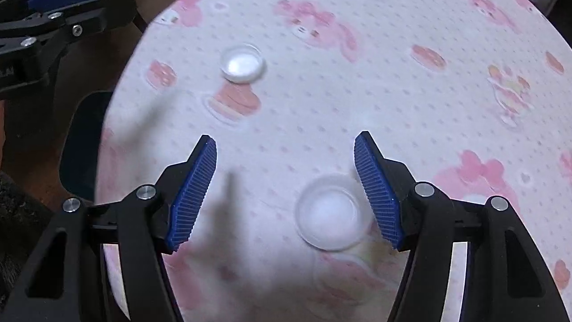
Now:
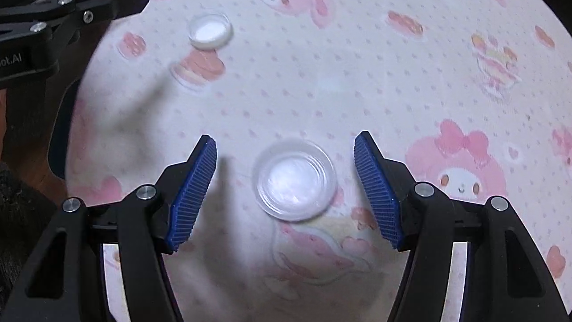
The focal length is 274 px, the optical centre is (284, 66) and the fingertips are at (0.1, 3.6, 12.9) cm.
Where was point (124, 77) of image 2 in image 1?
[154, 108]
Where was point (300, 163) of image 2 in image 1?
[338, 196]
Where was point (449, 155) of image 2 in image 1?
[469, 183]
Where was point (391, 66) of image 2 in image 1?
[417, 100]
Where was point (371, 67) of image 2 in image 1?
[399, 101]
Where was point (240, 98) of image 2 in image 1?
[277, 133]
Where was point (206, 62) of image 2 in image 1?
[240, 96]
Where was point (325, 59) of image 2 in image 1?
[357, 94]
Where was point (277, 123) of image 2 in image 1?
[314, 159]
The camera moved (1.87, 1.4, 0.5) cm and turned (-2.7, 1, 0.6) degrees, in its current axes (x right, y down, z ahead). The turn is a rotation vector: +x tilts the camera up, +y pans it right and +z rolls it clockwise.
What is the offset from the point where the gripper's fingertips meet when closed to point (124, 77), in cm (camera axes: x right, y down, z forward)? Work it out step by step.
Same point in image 1: (154, 108)
Lens distortion: too large to triangulate
Estimated depth ≈ 16.4 cm
Right of the camera ≈ -10.9 cm
Down from the camera ≈ 0.8 cm
Offset = (right, down, depth) − fingertips = (-10.9, 0.8, 16.4) − (0.1, 3.6, 12.9) = (-11.0, -2.8, 3.5) cm
Between the fingers? no
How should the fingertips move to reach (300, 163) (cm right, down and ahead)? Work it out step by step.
Same point in image 1: (338, 196)
Lens distortion: too large to triangulate
Estimated depth ≈ 13.3 cm
Right of the camera ≈ 0.8 cm
Down from the camera ≈ 4.9 cm
Offset = (right, down, depth) − fingertips = (0.8, 4.9, 13.3) − (0.1, 3.6, 12.9) = (0.7, 1.3, 0.4) cm
Between the fingers? maybe
